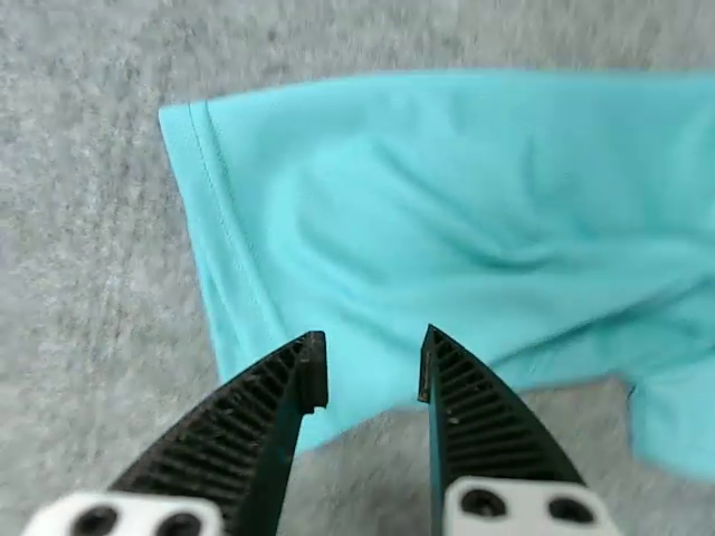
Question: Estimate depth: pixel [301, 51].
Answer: 23.4 centimeters.

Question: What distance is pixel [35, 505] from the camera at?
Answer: 22.7 centimeters.

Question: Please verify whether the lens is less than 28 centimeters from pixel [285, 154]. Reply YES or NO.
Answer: YES.

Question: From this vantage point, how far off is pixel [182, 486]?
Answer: 8.2 centimeters.

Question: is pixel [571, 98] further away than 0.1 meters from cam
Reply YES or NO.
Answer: YES.

